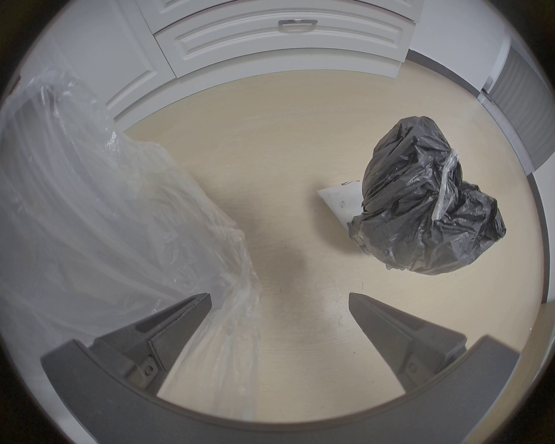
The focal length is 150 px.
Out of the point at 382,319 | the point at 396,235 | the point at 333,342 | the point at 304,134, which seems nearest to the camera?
the point at 382,319

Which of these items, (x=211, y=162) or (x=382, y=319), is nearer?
(x=382, y=319)

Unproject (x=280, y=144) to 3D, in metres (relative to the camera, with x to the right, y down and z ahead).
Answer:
(0.006, -0.146, 0.260)

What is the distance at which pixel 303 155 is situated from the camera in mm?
247

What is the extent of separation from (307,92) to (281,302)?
472 mm

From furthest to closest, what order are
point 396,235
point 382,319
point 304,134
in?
point 304,134
point 396,235
point 382,319

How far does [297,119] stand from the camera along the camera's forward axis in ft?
0.916

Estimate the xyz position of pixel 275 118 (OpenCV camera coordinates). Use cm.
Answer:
(-0.5, -22.8, 28.7)

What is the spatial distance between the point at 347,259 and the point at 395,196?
0.445 feet

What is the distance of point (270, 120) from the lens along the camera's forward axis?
0.286m

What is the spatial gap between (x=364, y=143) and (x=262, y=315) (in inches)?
13.45

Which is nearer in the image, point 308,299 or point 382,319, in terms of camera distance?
point 382,319

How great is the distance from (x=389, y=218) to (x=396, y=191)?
0.020 metres

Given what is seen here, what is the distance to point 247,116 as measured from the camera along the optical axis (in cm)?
30.1

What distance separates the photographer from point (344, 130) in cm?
25.9

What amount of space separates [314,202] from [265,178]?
0.292 ft

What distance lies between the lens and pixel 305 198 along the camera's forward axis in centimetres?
22.2

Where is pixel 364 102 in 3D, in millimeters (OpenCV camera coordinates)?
(227, -313, 288)

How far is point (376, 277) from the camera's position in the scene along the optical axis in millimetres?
176

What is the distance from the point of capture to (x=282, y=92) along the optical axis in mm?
322

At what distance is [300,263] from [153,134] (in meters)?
0.560

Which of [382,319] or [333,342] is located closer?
[382,319]

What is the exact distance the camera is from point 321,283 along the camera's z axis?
184 mm
